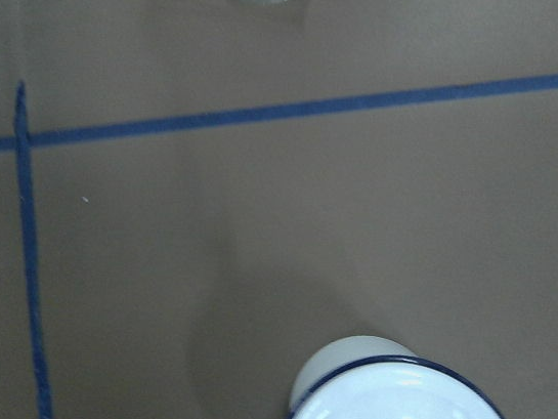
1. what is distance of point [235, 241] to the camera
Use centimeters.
34.1 centimetres
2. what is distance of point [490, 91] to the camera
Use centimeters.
34.2 centimetres
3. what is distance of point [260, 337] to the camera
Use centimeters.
33.4 centimetres
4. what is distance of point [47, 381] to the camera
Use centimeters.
33.9 centimetres
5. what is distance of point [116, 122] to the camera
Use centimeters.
35.5 centimetres
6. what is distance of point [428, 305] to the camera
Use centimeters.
32.9 centimetres
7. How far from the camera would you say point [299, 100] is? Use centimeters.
34.8 centimetres
